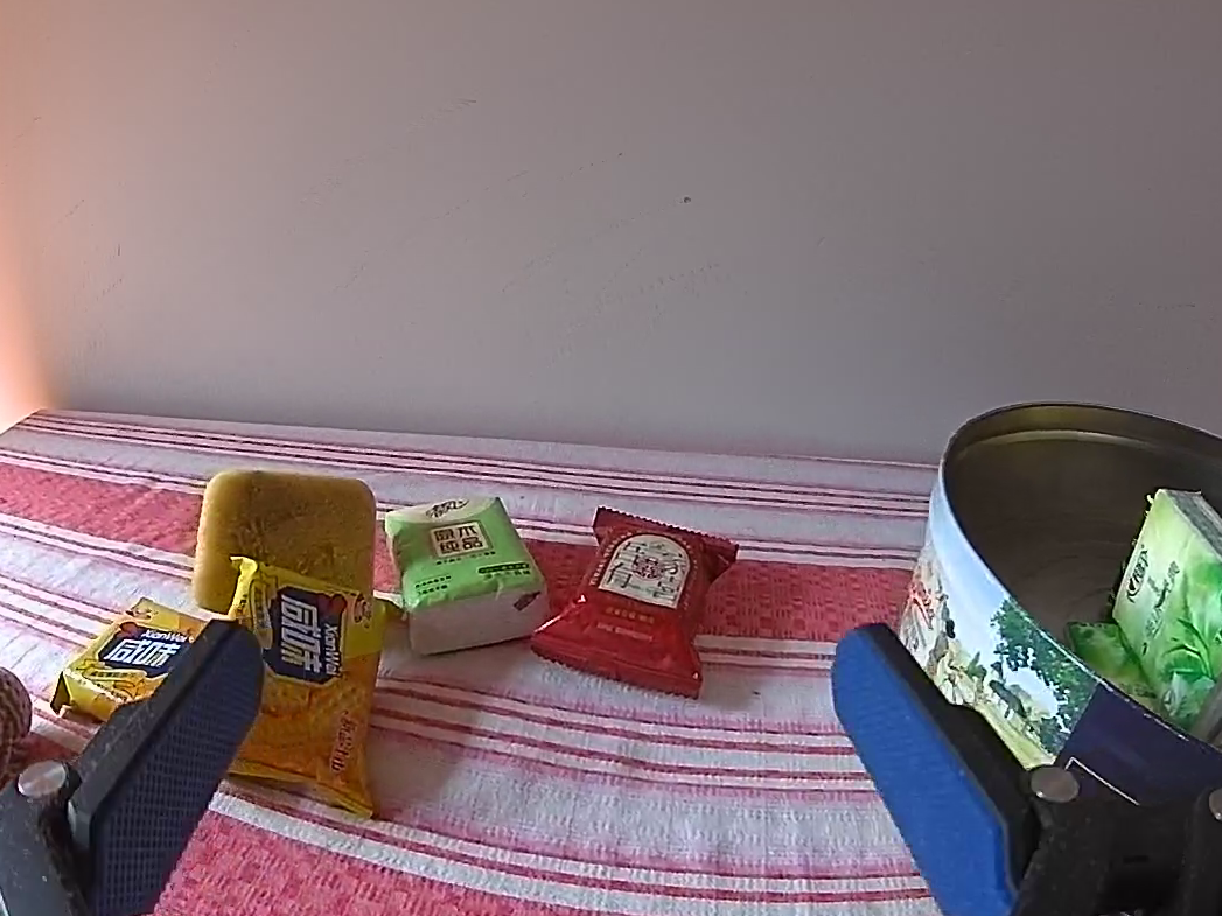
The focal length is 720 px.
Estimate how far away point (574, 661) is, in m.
0.229
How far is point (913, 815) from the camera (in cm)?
7.3
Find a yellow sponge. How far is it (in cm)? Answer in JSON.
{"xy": [287, 526], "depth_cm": 23.9}
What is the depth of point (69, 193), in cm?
40.1
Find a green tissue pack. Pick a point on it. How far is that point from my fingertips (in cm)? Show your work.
Where the fingertips would meet: at (539, 609), depth ~ 13.1 cm
Green tissue pack: at (465, 573), depth ~ 24.3 cm
Forward = object depth - fingertip depth = 24.3 - 13.1 = 11.2 cm
Right of the fingertips ~ -2.6 cm
Down from the fingertips ~ 1.7 cm
Total distance = sqrt(forward**2 + right**2 + down**2) = sqrt(11.2**2 + (-2.6)**2 + 1.7**2) = 11.6 cm
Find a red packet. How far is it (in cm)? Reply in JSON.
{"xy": [640, 599], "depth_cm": 23.4}
